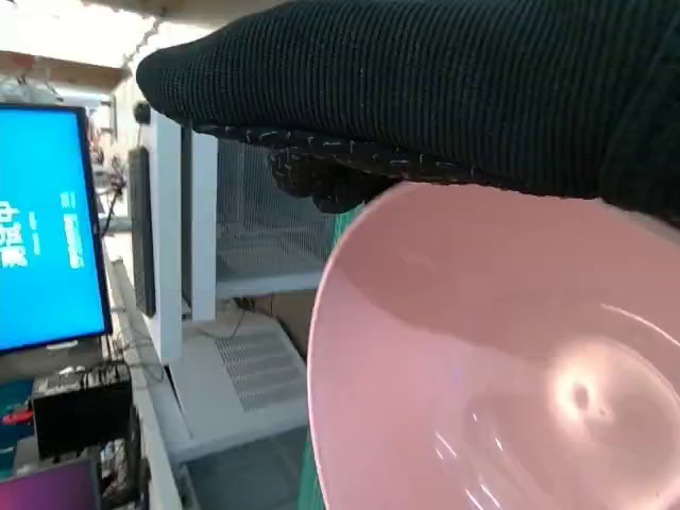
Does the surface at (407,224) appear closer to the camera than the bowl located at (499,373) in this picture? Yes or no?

yes

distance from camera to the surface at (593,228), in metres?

Measured from the camera, the surface at (593,228) is 0.115 metres away.

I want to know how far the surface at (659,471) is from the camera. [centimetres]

In this image, the depth of the surface at (659,471) is roughly 13.3 centimetres.

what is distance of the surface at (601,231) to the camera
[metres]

The surface at (601,231) has a depth from the camera of 0.114 metres.

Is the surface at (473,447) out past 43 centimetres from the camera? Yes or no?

no

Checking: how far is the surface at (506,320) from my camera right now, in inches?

From the lens, the surface at (506,320) is about 6.3 inches away.

